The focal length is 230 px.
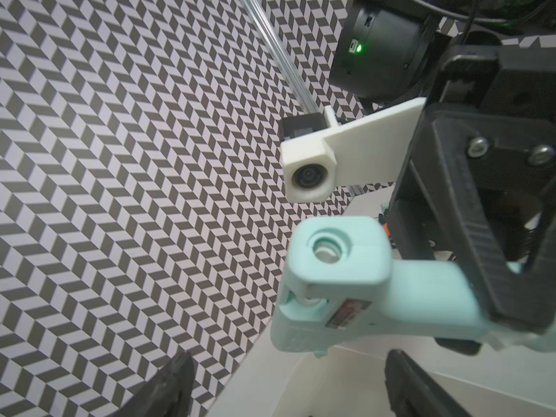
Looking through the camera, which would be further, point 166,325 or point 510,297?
point 166,325

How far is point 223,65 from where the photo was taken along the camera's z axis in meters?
0.613

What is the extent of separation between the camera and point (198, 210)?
1.717 feet

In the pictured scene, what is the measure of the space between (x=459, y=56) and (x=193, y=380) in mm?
170

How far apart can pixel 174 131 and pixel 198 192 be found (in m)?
0.134

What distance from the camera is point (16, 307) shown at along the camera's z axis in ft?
1.090

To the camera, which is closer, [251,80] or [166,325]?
[166,325]

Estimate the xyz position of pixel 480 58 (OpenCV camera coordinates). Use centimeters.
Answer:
(8.8, -6.2, 10.7)

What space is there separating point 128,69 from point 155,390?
22.81 inches

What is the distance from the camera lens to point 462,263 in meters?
0.087

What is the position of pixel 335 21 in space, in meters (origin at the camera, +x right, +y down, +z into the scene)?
(0.149, -0.455, 0.633)

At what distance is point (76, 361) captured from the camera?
0.360 metres

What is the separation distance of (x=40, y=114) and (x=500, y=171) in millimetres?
580

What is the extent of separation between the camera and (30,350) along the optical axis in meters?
0.333

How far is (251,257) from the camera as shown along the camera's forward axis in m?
0.585

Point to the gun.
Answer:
(374,299)

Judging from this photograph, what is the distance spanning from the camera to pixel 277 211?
0.654 meters

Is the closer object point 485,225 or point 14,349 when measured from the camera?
point 485,225
